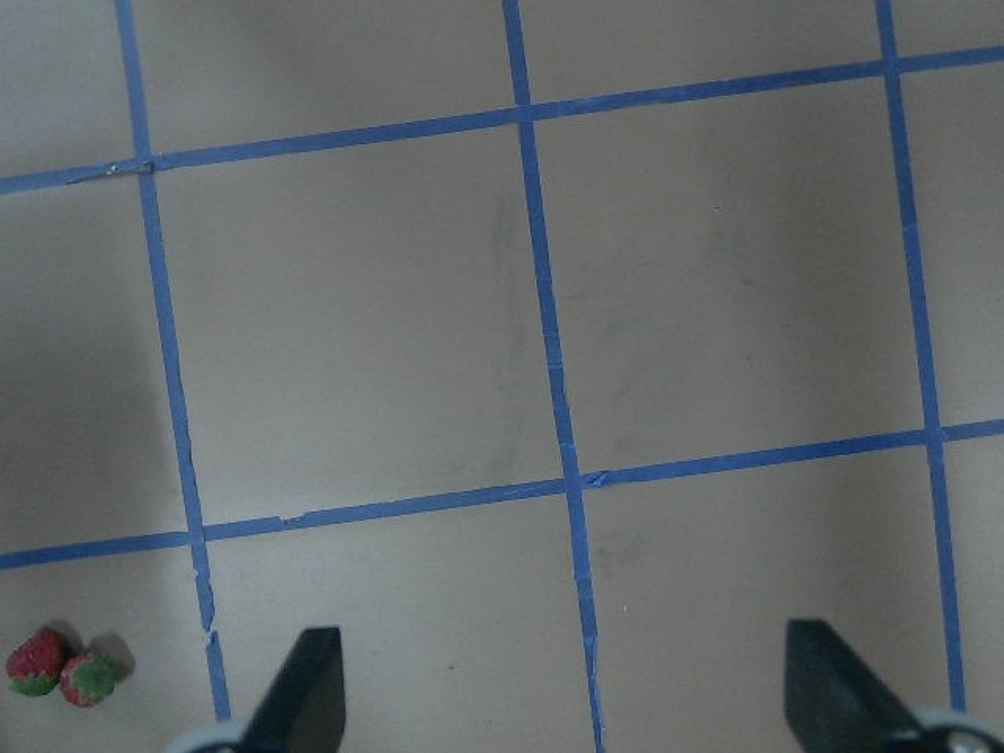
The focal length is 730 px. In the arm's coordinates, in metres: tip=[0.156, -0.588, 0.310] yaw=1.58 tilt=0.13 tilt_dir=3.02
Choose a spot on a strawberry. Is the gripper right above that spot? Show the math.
Strawberry: pixel (36, 662)
Going straight down, the gripper lands at: (521, 480)
Error right in the image ≈ -0.300 m
Error up in the image ≈ -0.103 m
Image right, in the arm's axes = (cos(yaw), sin(yaw)) = (cos(1.58), sin(1.58)) = (-0.009, 1.000)
Image up, in the arm's axes = (-sin(yaw), cos(yaw)) = (-1.000, -0.009)
Move = error right × image right + error up × image up = -0.300 × (-0.009, 1.000) + (-0.103) × (-1.000, -0.009) = (0.106, -0.299) m
Goal = tip + move = (0.156, -0.588) + (0.106, -0.299) = (0.262, -0.887) m
Length of the move = √(0.106² + (-0.299)²) = 0.317 m
Lined up (within 0.02 m)? 0.317 ≥ 0.02, so no
